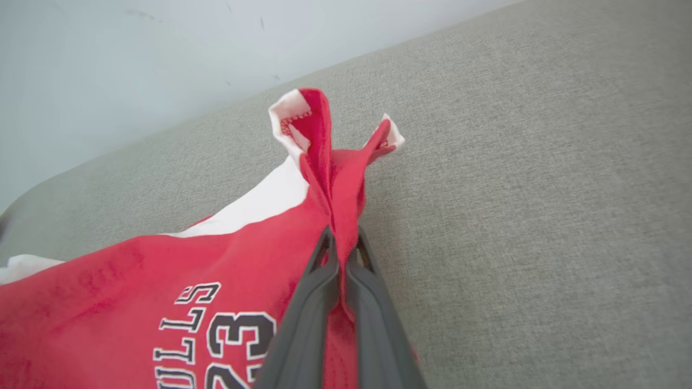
depth of the spot at pixel x=213, y=123
Give it in m.
0.307
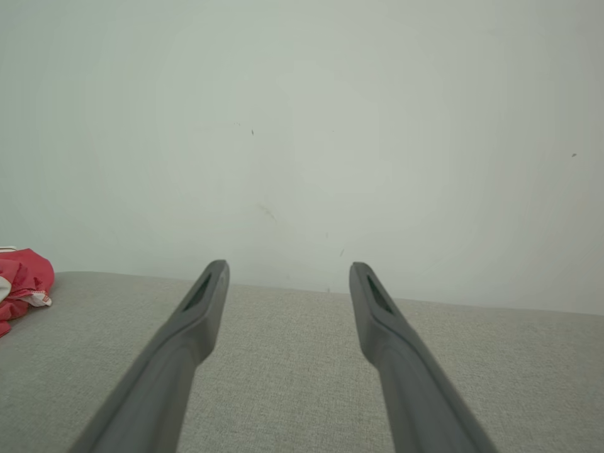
depth of the spot at pixel x=574, y=135
Give it in m.
0.488
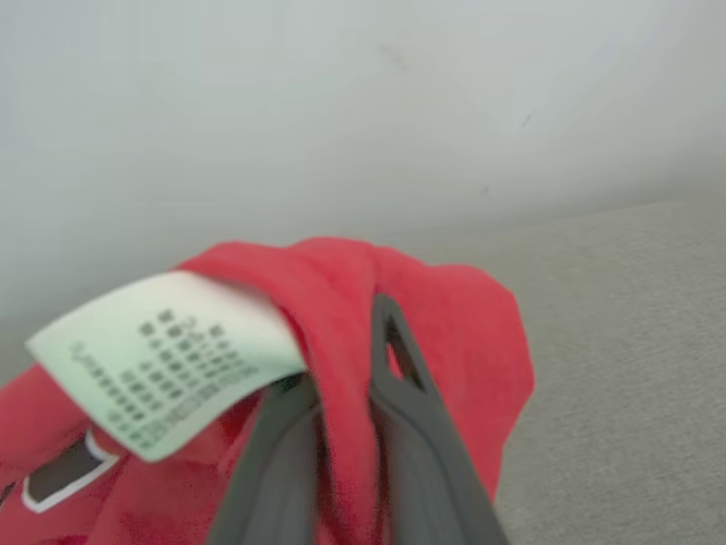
depth of the spot at pixel x=358, y=189
Give it in m.
0.575
